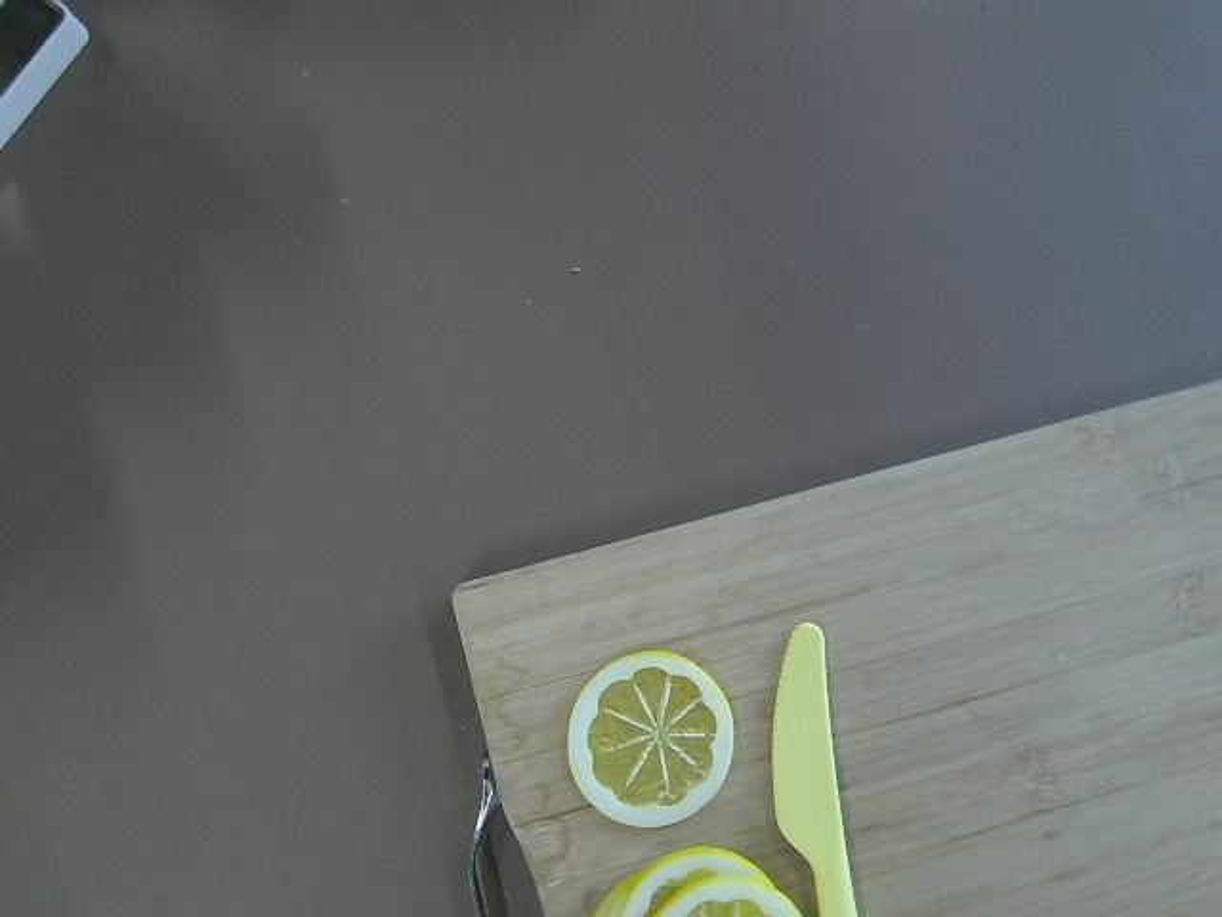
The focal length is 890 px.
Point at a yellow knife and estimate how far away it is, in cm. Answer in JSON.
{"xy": [804, 788], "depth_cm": 30.8}
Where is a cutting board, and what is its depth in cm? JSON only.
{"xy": [1012, 593], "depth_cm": 32.1}
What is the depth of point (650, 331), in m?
0.339
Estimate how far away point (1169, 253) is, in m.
0.353
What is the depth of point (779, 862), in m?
0.308
